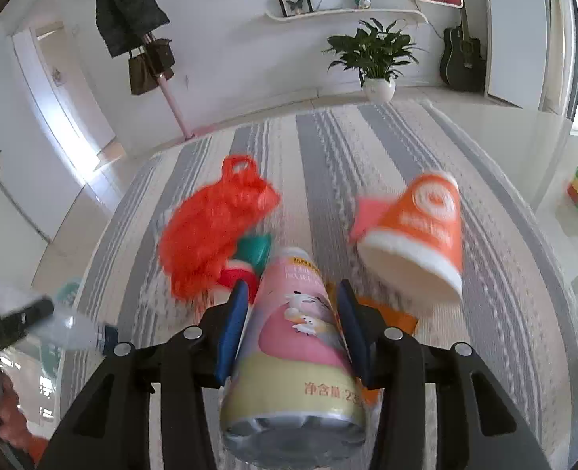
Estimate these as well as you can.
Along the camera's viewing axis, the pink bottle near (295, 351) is 76 mm out.
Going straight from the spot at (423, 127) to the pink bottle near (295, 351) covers 422 mm.
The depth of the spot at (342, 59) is 1125 mm.
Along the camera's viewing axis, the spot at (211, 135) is 476 mm out.
